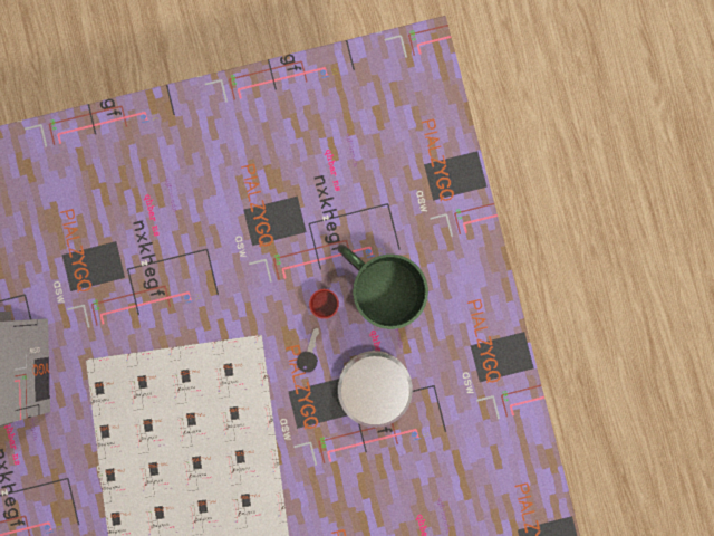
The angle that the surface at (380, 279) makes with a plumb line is 90°.
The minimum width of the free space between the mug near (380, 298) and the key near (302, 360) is 2.1 inches.
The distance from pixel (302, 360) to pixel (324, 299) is 3.0 inches.
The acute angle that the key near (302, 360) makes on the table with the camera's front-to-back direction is 8°.
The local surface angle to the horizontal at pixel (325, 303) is 0°.
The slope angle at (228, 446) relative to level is 0°.
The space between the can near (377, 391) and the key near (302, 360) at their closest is 1.2 inches.
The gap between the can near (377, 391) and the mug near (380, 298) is 1.2 inches.
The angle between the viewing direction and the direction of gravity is 2°.
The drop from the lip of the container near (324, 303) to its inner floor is 1.4 inches.
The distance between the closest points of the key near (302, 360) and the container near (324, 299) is 0.6 inches.
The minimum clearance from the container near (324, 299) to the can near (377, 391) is 2.1 inches.
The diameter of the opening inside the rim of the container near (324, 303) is 1.2 inches.
